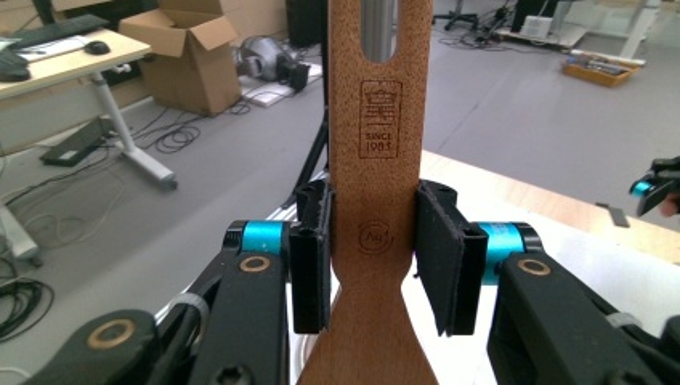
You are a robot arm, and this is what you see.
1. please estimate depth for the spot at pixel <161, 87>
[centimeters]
approx. 220.4 cm
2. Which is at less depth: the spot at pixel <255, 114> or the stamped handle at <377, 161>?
the stamped handle at <377, 161>
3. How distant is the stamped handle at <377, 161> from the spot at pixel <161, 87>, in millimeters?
approx. 2493 mm
